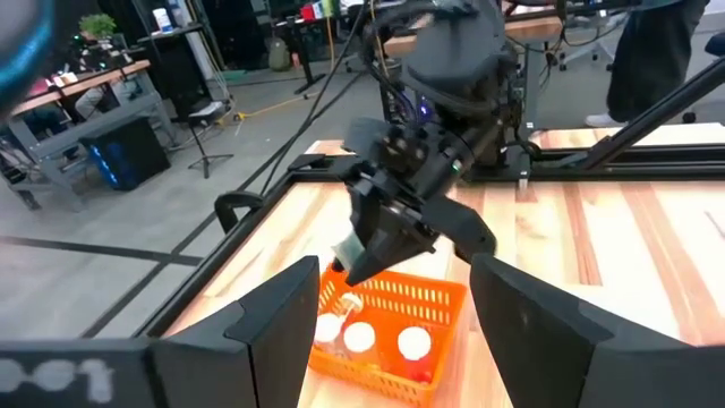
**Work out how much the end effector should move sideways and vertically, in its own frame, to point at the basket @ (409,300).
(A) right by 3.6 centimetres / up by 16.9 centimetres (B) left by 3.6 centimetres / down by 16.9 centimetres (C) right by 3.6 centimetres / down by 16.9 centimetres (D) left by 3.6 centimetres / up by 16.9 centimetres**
(C) right by 3.6 centimetres / down by 16.9 centimetres

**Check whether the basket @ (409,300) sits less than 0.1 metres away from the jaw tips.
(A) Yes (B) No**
(B) No

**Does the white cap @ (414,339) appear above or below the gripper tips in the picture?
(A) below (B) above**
(A) below

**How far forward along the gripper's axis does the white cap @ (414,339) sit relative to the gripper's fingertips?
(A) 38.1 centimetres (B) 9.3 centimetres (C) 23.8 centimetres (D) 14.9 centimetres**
(D) 14.9 centimetres

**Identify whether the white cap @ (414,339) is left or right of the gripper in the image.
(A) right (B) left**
(A) right

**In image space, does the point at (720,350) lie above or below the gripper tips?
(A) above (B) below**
(B) below

